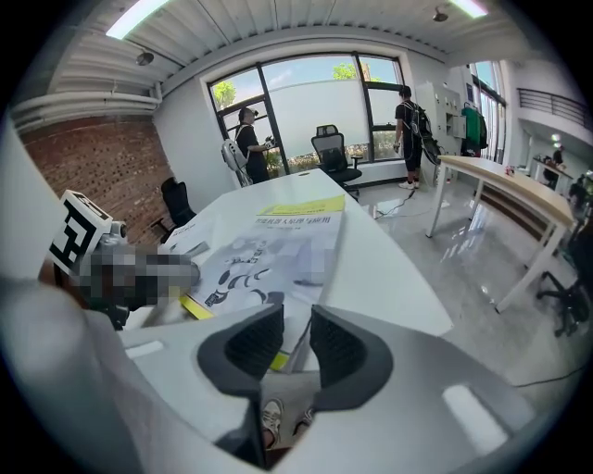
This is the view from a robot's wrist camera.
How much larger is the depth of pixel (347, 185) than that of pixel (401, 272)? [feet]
6.9 feet
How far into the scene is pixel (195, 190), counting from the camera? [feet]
7.3 feet
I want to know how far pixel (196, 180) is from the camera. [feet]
7.0 feet
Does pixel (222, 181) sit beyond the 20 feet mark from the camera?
no
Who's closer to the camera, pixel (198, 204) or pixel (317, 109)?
pixel (317, 109)
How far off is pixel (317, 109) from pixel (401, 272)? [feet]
9.1 feet
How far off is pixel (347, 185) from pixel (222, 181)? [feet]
7.3 feet
